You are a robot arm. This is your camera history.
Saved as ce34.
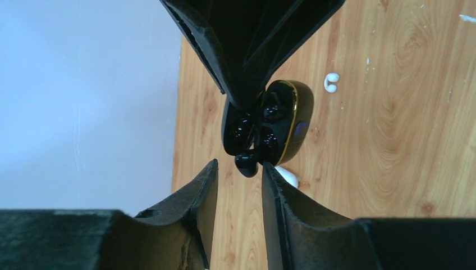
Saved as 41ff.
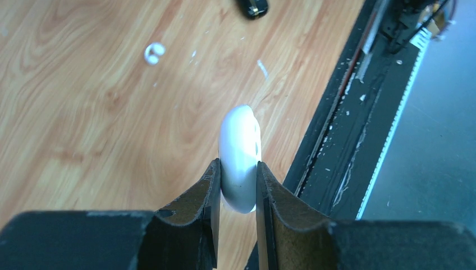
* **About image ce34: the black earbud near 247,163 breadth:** 0.015 m.
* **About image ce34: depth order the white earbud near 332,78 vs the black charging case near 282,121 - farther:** The white earbud.
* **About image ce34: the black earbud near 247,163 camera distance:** 0.144 m.
